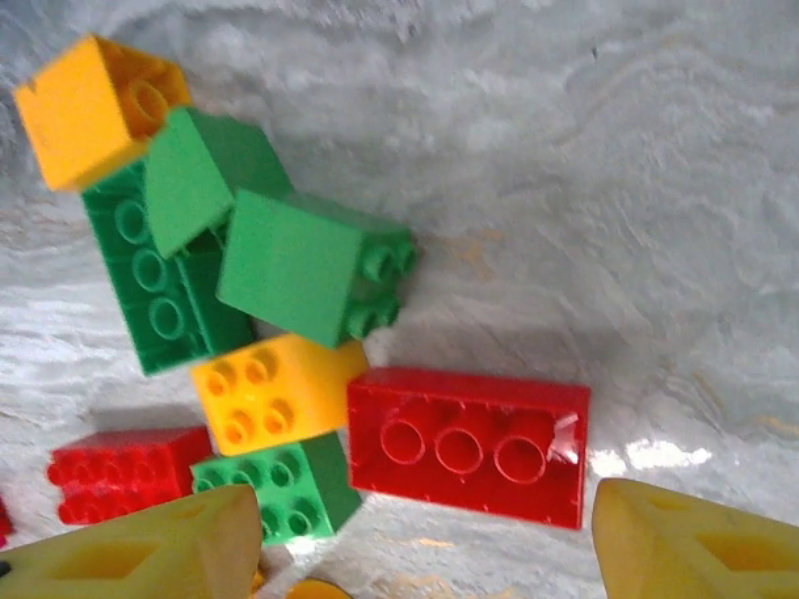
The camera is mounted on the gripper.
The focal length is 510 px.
If the image were rotated 180 degrees in its own plane, which side of the orange cube at (95,106) would the big green brick at (307,497) be on, left or right? Left.
If the orange cube at (95,106) were pushed to the right in the image, would it end up nearer the photo's centre? Yes.
Seen from the wrist camera, if the arm fetches the green sloped brick at (202,156) and brings it back to the gripper's starting point, is the trip back a move to the left? No.
Sharing only one half of the picture, right or left, which half would mostly leave out the green sloped brick at (202,156)? Right.
